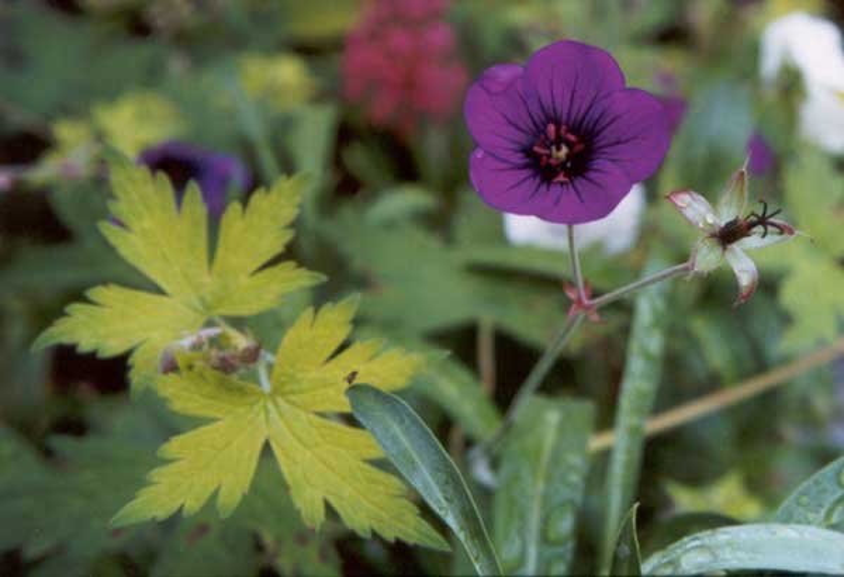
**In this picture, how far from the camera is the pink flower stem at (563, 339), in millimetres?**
233 millimetres.

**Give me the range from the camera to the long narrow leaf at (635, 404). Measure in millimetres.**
278 millimetres.

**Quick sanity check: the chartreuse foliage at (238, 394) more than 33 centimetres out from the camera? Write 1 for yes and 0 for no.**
0

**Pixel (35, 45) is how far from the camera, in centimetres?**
41.1 centimetres.

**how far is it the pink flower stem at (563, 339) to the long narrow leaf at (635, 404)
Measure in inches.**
2.0 inches.

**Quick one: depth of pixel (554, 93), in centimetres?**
21.5 centimetres.

